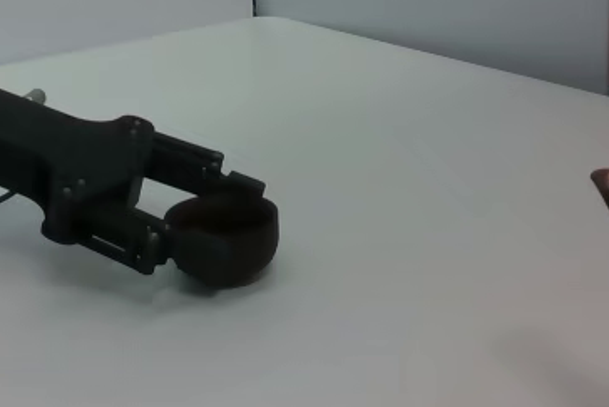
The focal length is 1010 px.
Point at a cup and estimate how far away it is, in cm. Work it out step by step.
Pixel: (230, 242)
Endpoints: (173, 250), (278, 229)
Apparent size = sqrt((278 - 173)**2 + (250 - 229)**2) = 107 px
Physical size ~ 4.7 cm
Depth = focal length * physical size / apparent size = 1010 * 4.7 / 107 = 44.4 cm
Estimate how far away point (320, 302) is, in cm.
42.3
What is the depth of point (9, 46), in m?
0.877
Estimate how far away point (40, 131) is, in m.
0.456
